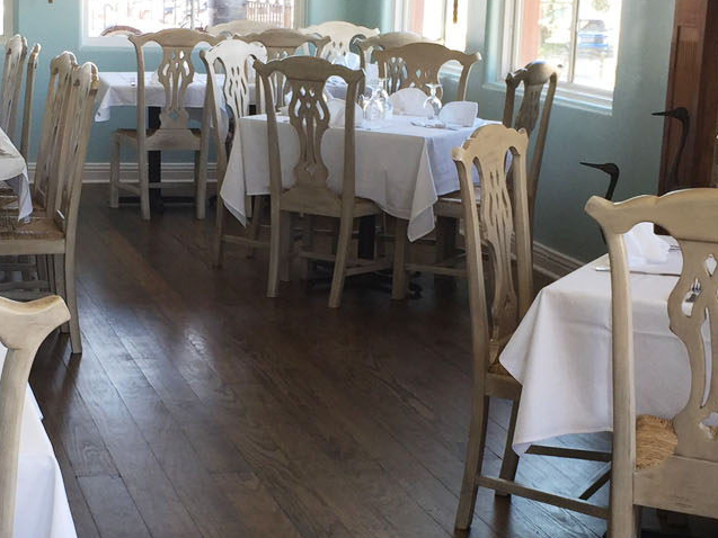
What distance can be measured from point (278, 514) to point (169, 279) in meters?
2.57

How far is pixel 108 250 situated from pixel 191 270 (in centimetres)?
55

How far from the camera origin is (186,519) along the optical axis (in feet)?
11.4

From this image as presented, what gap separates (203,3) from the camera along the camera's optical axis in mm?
8660

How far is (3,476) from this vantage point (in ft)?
5.76

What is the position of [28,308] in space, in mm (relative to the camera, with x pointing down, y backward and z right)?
(47, -1624, -389)

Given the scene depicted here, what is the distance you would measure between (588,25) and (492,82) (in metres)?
0.87

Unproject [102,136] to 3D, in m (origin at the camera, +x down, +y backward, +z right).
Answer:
(-0.81, -8.47, -1.58)

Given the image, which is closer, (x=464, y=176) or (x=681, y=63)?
(x=464, y=176)

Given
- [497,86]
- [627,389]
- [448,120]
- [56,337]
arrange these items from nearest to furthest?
[627,389]
[56,337]
[448,120]
[497,86]

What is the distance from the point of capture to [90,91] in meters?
4.41

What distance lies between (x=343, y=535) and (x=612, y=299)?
3.60ft

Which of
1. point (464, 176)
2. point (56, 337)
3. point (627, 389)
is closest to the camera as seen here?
point (627, 389)

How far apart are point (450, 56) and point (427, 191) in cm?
136

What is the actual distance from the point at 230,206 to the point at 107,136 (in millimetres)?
2635

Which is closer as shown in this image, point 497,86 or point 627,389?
point 627,389

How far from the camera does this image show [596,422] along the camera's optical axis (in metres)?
3.04

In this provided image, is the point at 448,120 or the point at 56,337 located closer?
the point at 56,337

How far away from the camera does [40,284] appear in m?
4.94

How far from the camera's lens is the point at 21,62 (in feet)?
21.4

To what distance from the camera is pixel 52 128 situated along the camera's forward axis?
520cm

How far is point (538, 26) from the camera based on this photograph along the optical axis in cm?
691

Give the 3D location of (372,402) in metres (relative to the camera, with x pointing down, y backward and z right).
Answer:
(0.42, -4.44, 0.04)
